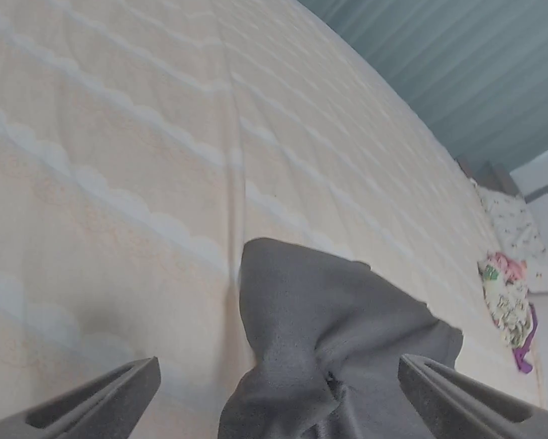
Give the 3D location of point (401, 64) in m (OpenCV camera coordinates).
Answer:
(0.712, -0.881, 1.265)

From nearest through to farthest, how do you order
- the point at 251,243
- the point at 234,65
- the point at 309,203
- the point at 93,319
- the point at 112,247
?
the point at 93,319 → the point at 112,247 → the point at 251,243 → the point at 309,203 → the point at 234,65

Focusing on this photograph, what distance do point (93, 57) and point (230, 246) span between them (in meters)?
0.200

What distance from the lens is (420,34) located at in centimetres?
112.1

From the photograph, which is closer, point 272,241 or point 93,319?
point 93,319

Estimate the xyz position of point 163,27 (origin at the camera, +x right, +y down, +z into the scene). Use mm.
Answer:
(-126, -220, 248)

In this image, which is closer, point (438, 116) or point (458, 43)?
point (458, 43)

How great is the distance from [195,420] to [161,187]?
0.136 m

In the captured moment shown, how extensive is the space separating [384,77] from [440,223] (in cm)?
121.6

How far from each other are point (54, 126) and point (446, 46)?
171.3cm

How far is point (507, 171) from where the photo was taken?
1.529 metres

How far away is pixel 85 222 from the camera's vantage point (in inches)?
4.80

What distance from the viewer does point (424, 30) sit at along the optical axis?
43.19 inches

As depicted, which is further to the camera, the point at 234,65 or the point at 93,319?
the point at 234,65

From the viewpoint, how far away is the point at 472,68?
45.27 inches

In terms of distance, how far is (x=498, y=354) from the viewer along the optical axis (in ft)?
1.454

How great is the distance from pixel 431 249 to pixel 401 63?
1.342 m

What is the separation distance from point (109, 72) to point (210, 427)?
258 mm

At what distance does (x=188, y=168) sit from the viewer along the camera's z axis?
0.592ft

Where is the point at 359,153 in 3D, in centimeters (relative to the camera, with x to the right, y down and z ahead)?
(13.0, -10.2, 38.5)

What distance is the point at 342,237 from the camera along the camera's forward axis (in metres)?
0.254

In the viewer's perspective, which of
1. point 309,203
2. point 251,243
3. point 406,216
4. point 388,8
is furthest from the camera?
point 388,8

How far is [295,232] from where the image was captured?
0.214 metres
